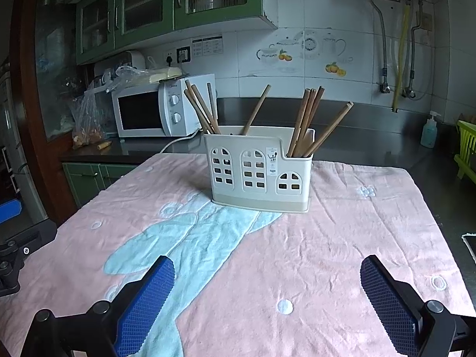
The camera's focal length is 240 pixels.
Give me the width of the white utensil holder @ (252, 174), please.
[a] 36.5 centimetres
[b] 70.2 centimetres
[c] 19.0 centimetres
c
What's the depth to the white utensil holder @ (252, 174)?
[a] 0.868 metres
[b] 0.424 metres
b
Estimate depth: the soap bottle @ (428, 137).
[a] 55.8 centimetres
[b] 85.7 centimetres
b
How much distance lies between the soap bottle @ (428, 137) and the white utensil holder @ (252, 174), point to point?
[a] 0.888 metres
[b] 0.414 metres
a
